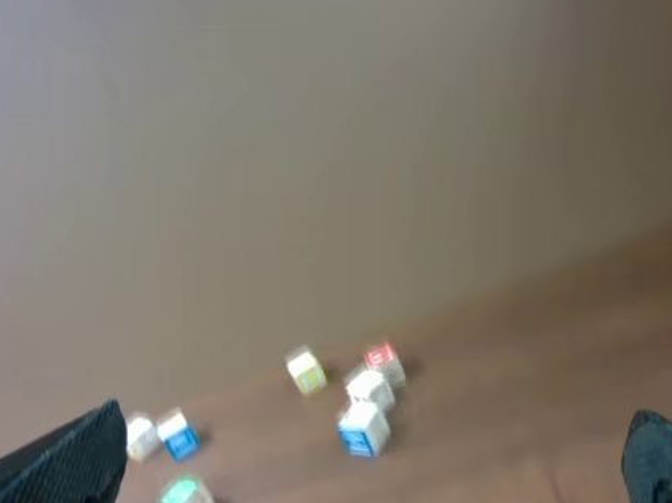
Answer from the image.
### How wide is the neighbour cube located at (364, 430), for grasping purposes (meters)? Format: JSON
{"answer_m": 0.043}

